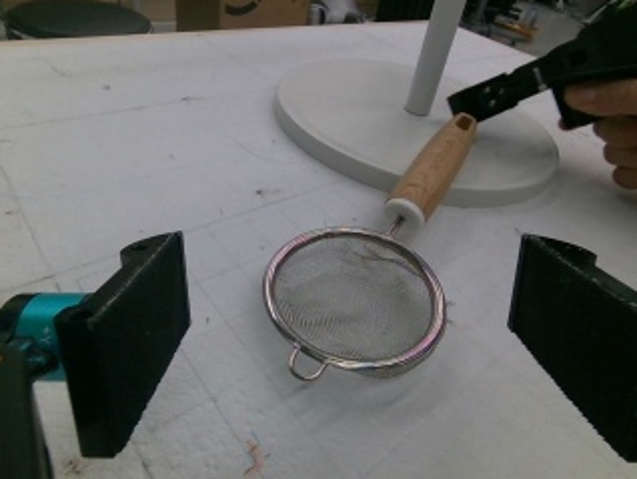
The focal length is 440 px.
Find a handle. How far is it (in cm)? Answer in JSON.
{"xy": [421, 187], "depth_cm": 21.4}
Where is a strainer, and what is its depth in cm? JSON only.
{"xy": [353, 293], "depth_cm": 18.7}
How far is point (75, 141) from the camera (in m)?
0.246
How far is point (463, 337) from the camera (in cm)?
17.7
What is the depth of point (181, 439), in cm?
12.7
